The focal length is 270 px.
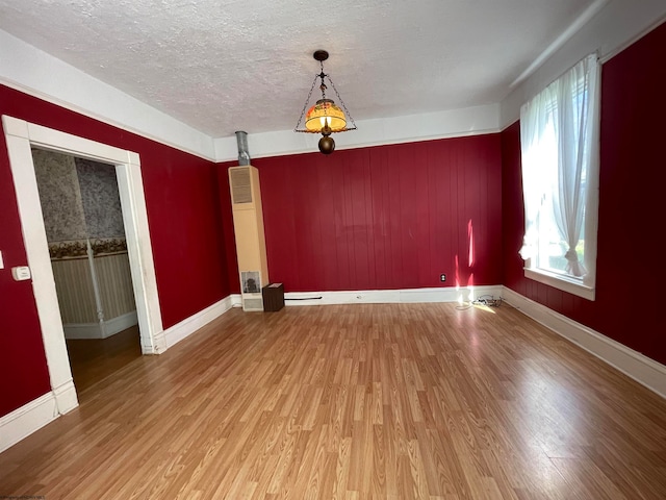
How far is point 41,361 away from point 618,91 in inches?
200

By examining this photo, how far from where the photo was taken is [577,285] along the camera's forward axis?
2.69 meters

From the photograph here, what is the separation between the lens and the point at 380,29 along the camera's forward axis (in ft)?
7.47

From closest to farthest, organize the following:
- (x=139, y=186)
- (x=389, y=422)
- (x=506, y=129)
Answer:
(x=389, y=422), (x=139, y=186), (x=506, y=129)

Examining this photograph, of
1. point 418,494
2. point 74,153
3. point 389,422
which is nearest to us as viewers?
point 418,494

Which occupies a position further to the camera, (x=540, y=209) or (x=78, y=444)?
(x=540, y=209)

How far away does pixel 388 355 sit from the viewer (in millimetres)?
2807

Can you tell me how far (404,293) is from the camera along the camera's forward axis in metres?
4.54

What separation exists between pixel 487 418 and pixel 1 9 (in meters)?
4.27

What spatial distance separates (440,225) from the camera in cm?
437

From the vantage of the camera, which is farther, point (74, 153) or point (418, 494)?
point (74, 153)

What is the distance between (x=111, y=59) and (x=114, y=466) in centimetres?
319

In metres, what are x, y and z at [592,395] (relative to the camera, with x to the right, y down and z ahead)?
(1.93, 1.08, 2.01)

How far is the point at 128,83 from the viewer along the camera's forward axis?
2844mm

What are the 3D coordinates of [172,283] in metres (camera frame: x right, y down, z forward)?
(-2.13, 0.45, 3.58)

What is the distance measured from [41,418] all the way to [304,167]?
13.4ft

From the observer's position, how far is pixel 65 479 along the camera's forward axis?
1.59 metres

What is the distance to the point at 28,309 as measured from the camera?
6.80 feet

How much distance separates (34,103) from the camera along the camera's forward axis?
220 centimetres

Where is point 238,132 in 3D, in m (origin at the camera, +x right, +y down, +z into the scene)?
(-1.53, -1.91, 4.41)

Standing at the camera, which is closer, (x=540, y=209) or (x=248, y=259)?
(x=540, y=209)

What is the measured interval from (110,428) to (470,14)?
4.22 m

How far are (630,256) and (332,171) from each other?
3633mm
